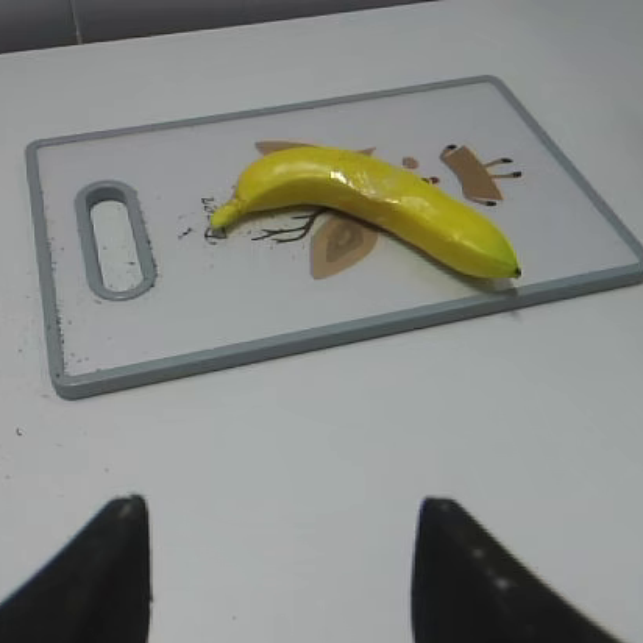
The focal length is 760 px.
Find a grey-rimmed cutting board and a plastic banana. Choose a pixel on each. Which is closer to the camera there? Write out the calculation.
Grey-rimmed cutting board: pixel (77, 375), depth ≈ 42.3 cm
Plastic banana: pixel (375, 206), depth ≈ 46.8 cm
Comparison: 42.3 < 46.8
Closer: grey-rimmed cutting board
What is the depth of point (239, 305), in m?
0.45
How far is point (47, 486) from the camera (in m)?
0.38
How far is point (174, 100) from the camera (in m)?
0.59
